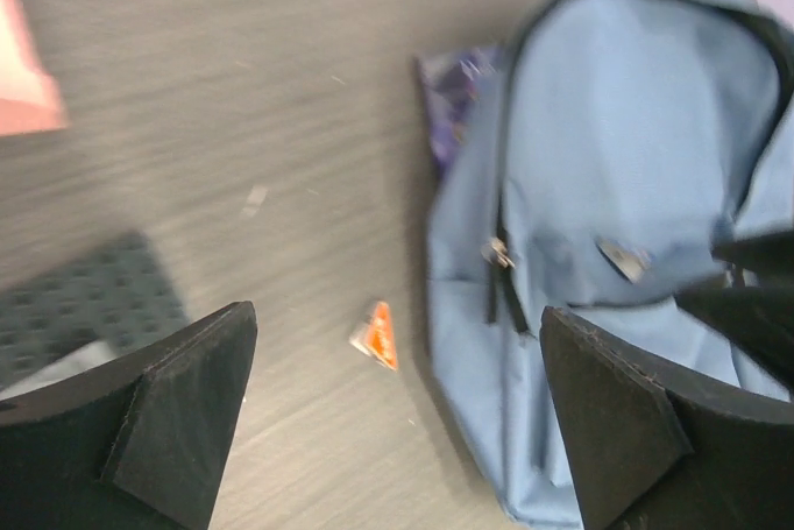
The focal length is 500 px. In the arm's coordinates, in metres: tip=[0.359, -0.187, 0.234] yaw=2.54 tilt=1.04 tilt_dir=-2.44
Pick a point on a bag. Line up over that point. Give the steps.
Bag: at (633, 157)
Spot straight below the gripper: (266, 311)
Gap right in the picture ≈ 0.268 m
Gap up in the picture ≈ 0.121 m
Picture right, in the arm's axes = (cos(yaw), sin(yaw)) = (cos(2.54), sin(2.54)) = (-0.824, 0.566)
Picture up, in the arm's axes = (-sin(yaw), cos(yaw)) = (-0.566, -0.824)
Move = gap right × picture right + gap up × picture up = 0.268 × (-0.824, 0.566) + 0.121 × (-0.566, -0.824) = (-0.289, 0.052) m
Goal = tip + move = (0.359, -0.187) + (-0.289, 0.052) = (0.070, -0.135) m
Distance to move = √((-0.289)² + 0.052²) = 0.294 m
Lined up to begin with (within 0.02 m)? 0.294 ≥ 0.02, so no
